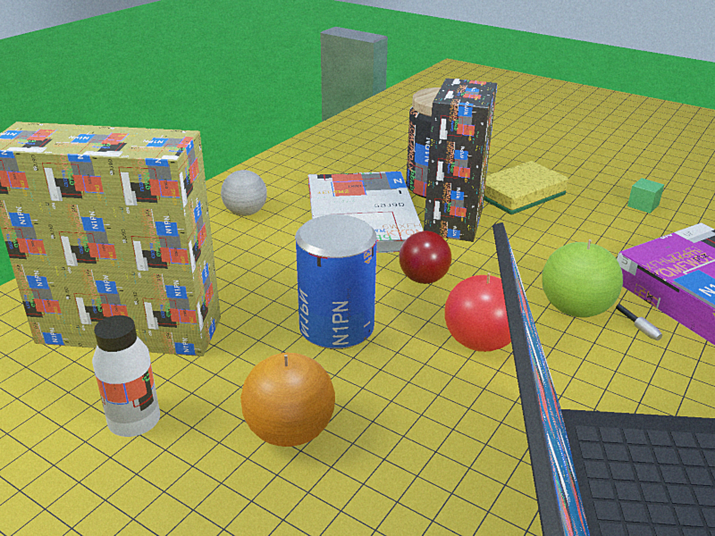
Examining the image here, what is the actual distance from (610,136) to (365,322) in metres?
0.663

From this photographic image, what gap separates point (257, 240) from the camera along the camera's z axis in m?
0.859

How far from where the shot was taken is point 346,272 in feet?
2.093

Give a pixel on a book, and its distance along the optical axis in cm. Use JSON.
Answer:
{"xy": [368, 204], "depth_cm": 90.7}

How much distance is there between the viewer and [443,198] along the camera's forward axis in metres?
0.841

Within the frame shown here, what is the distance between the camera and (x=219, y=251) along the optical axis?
0.837 meters

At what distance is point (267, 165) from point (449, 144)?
32.9 centimetres

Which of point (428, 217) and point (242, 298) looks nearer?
point (242, 298)

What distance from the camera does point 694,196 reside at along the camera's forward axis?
0.970 meters

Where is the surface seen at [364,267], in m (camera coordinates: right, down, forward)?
(0.006, 0.000, 0.646)

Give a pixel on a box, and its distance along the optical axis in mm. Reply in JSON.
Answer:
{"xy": [458, 157], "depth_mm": 809}

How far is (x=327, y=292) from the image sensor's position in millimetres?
649

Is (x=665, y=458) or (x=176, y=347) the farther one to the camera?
(x=176, y=347)

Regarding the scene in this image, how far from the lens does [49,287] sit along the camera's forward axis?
651mm

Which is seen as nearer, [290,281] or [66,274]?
[66,274]

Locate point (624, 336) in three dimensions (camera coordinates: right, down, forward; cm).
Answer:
(26.2, 6.7, 71.0)

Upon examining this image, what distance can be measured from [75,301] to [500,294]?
385mm

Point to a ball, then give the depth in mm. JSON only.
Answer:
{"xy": [243, 193], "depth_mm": 873}

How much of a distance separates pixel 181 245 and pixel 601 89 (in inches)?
38.95

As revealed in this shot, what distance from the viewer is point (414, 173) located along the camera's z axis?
0.944 metres
